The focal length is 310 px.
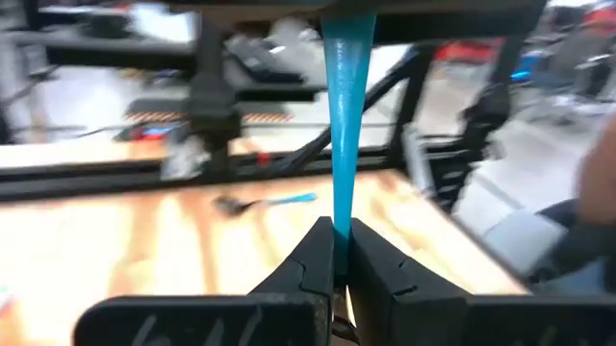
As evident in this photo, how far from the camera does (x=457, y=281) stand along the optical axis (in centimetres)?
41.9

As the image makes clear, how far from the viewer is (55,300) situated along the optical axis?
12.58 inches

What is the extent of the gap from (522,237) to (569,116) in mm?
4452

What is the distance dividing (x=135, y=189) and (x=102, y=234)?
0.316 feet

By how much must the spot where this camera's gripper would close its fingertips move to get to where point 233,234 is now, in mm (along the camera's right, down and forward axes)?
(-119, 64, 328)

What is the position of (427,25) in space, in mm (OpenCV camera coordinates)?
(38, -49, 100)

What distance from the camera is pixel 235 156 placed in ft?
1.890

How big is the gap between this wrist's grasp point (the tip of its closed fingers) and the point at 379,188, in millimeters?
501

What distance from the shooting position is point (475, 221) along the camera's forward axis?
200.9 centimetres

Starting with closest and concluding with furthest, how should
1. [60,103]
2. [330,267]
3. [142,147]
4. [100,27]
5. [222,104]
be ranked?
[330,267]
[222,104]
[142,147]
[100,27]
[60,103]

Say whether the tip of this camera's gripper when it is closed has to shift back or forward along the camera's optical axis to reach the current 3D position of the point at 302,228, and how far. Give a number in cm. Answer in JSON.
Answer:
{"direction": "forward", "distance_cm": 36.0}

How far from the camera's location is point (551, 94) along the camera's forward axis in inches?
156.12

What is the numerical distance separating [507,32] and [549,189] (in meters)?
3.069

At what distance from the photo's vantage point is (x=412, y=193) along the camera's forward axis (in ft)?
1.952

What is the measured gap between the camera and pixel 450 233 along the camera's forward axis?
0.507 metres

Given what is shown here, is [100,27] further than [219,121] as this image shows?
Yes

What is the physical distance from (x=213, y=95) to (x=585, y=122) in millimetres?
4932

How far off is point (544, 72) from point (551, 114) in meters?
0.552

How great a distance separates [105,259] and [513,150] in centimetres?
360.3

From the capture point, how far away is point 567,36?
12.030ft

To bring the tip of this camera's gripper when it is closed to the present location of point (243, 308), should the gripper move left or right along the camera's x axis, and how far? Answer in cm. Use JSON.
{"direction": "left", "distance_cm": 1.8}

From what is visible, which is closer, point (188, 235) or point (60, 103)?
point (188, 235)

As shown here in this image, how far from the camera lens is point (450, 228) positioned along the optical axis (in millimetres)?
517

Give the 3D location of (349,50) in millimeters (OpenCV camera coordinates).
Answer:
(9, -30, 74)

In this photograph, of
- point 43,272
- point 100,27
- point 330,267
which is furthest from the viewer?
point 100,27

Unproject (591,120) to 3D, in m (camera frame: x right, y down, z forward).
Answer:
(3.450, -0.679, 3.793)

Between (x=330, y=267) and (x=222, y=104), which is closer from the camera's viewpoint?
(x=330, y=267)
